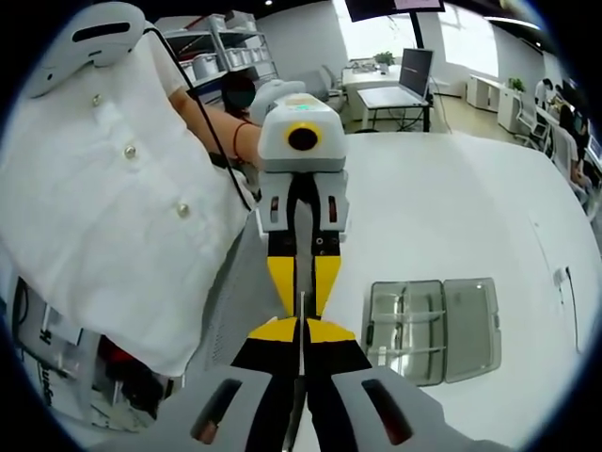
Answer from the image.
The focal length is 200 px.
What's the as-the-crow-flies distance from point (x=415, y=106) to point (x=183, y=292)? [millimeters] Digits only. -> 909
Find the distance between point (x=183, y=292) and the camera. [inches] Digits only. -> 6.6
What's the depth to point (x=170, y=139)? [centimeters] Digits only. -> 17.0
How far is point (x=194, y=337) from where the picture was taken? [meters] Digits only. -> 0.174
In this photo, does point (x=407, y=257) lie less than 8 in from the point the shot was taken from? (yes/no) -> no
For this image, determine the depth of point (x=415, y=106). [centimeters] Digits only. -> 59.4
